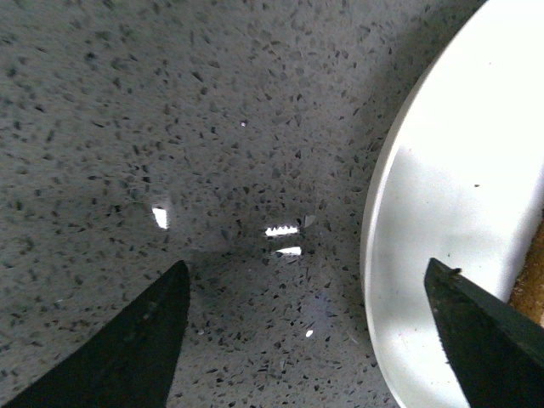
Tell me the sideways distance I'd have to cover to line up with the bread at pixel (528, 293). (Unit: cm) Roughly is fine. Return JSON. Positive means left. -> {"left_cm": -8}
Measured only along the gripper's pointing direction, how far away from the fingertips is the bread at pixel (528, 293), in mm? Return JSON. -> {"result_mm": 11}
